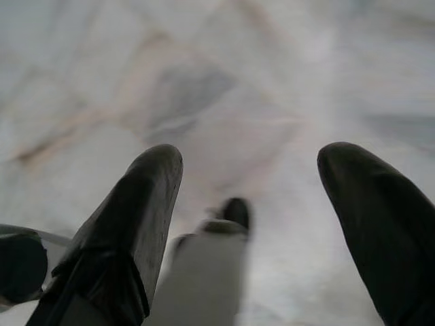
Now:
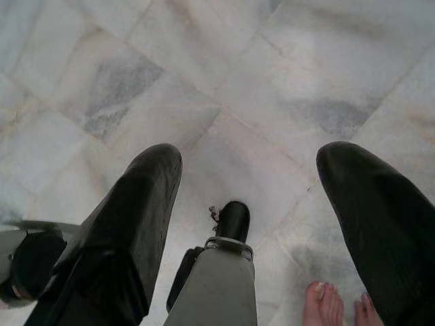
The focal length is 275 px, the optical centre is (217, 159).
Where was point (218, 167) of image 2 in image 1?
[295, 185]
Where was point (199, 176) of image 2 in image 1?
[274, 194]
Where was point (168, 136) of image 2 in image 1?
[241, 151]
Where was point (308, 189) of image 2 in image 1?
hidden
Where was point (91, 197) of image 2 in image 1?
hidden
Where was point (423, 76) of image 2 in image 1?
out of view
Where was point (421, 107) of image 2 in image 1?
out of view
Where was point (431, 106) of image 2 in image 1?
out of view
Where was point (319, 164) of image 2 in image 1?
on the gripper
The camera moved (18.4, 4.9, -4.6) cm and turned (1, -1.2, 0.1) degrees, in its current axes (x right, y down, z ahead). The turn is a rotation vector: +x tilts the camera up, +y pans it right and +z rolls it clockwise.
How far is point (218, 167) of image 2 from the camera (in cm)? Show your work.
Match in image 1: (295, 185)
Lens distortion: small
With the camera's turn undone = (295, 185) rotated by (-1, 1.2, -0.1) degrees = (301, 190)
Shift in x = 301 − 218 = 83 px
Pixels from centre = 301 − 217 = 84 px
Depth = (focal length × move right − pixels from centre × move ahead) ÷ shift = (275 × 18.4 − 84 × (-4.6)) ÷ 83 = (5060 − (-386.4)) ÷ 83 = 5446.4 ÷ 83 = 65.6 cm
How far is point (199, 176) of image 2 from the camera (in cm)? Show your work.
Match in image 1: (274, 194)
Lens distortion: small
With the camera's turn undone = (274, 194) rotated by (-1, 1.2, -0.1) degrees = (280, 199)
Shift in x = 280 − 199 = 81 px
Pixels from centre = 280 − 217 = 63 px
Depth = (focal length × move right − pixels from centre × move ahead) ÷ shift = (275 × 18.4 − 63 × (-4.6)) ÷ 81 = (5060 − (-289.8)) ÷ 81 = 5349.8 ÷ 81 = 66.0 cm
